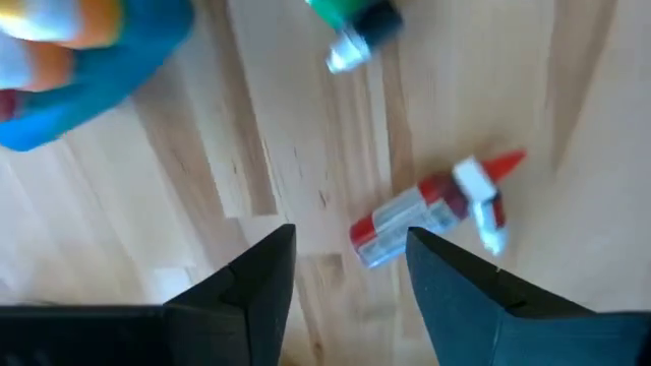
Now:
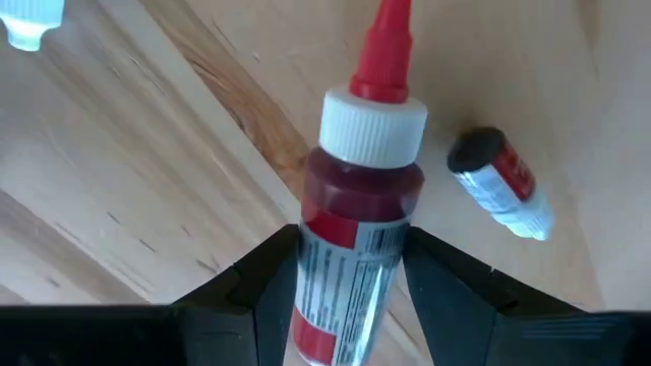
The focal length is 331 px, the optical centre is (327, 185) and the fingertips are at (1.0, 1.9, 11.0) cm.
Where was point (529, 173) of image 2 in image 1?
[505, 215]
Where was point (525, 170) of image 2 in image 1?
[504, 213]
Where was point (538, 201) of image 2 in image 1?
[504, 231]
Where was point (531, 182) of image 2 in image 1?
[504, 220]
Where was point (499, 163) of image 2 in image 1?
[496, 205]
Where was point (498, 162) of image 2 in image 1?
[496, 205]
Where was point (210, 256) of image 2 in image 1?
[327, 191]
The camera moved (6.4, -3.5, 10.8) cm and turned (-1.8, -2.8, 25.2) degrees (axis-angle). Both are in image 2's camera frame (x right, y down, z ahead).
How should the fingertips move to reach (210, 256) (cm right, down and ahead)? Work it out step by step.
Match in image 1: (327, 191)
Lens distortion: small
Corrected for the turn = (327, 191) rotated by (1.8, 2.8, -25.2) degrees = (343, 177)
Shift in x = 343 − 210 = 133 px
Pixels from centre = 343 − 327 = 16 px
Depth = (focal length × move right − pixels from centre × move ahead) ÷ shift = (331 × 6.4 − 16 × 10.8) ÷ 133 = (2118.4 − 172.8) ÷ 133 = 1945.6 ÷ 133 = 14.6 cm
Right of the camera = (x − centre x) × depth ÷ focal length = (210 − 327) × 14.6 ÷ 331 = -5.2 cm
Down from the camera = (y − centre y) × depth ÷ focal length = (256 − 185) × 14.6 ÷ 331 = 3.1 cm
From the fingertips = (right, down, depth) − fingertips = (-5.2, 3.1, 14.6) − (1.0, 1.9, 11.0) = (-6.2, 1.2, 3.6) cm
Would closing now pinch that exact spot? no
